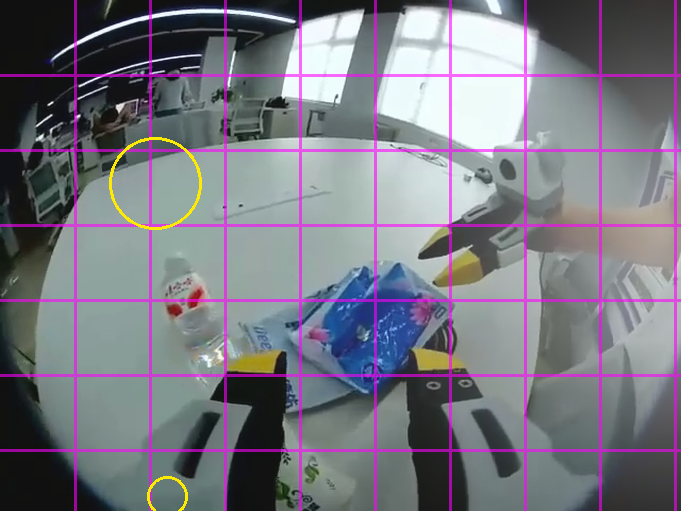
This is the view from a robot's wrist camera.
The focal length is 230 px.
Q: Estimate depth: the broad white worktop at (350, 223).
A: 17.2 inches
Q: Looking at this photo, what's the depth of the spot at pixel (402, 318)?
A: 8.7 inches
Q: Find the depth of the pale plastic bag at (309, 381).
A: 6.9 inches
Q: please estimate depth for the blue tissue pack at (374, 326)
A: 8.3 inches
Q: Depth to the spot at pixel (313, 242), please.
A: 14.4 inches
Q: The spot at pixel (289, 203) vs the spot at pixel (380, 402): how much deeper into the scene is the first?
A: 10.4 inches
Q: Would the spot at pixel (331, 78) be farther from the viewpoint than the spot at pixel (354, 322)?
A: yes
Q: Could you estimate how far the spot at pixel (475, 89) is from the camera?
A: 62.7 inches
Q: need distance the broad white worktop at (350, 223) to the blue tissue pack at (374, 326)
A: 10.3 inches
